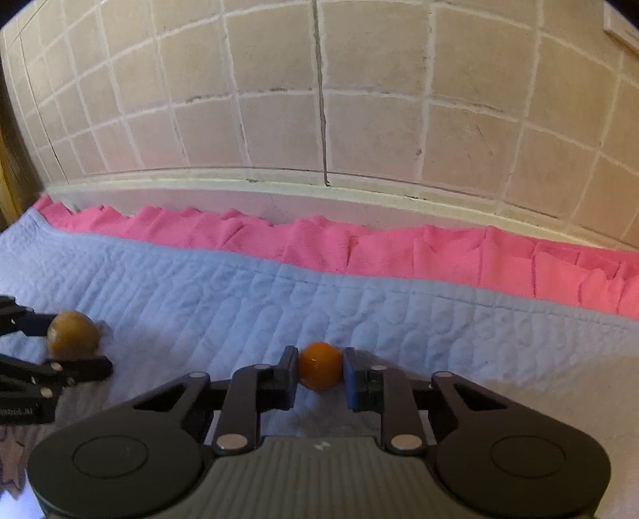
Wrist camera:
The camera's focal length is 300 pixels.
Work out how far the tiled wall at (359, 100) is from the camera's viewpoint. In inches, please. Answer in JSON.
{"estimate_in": 7.4}
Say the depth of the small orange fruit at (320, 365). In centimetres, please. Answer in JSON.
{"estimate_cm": 13.6}
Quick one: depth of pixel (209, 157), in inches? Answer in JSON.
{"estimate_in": 10.3}
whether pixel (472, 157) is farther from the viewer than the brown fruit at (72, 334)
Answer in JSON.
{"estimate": true}
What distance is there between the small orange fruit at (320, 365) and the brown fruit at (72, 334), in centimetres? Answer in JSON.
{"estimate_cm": 18.0}
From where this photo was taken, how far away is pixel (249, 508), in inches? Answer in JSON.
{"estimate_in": 1.5}
